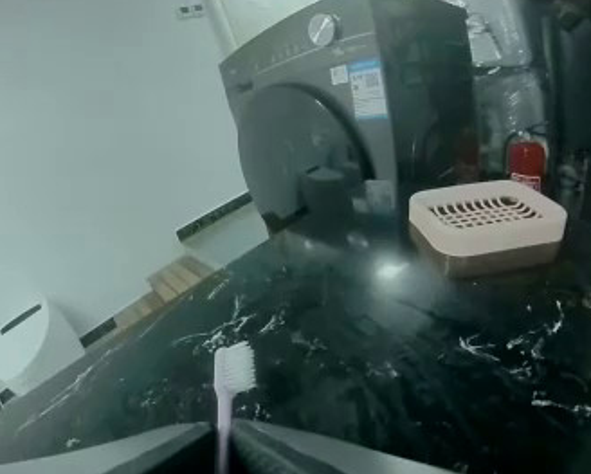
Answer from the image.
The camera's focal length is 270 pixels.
<question>Are the camera and the dark washing machine located at x=346, y=101 more than 300 mm apart?</question>
<answer>yes</answer>
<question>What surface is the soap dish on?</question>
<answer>It is on a dark, glossy surface with white marble-like veins.</answer>
<question>Can you tell how far pixel x=38, y=83 is from the camera?</question>
<answer>The range from the camera to pixel x=38, y=83 is 1024 mm.</answer>
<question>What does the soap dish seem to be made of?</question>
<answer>Plastic, by its look</answer>
<question>What's the camera depth reading for the black marbled counter located at x=409, y=345?</question>
<answer>The black marbled counter located at x=409, y=345 sits 141 mm from the camera.</answer>
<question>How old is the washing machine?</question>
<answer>The photo can't show how old the washing machine is.</answer>
<question>What depth would a depth sensor at the camera report for pixel x=20, y=224?</question>
<answer>Pixel x=20, y=224 appears at a camera distance of 1052 mm.</answer>
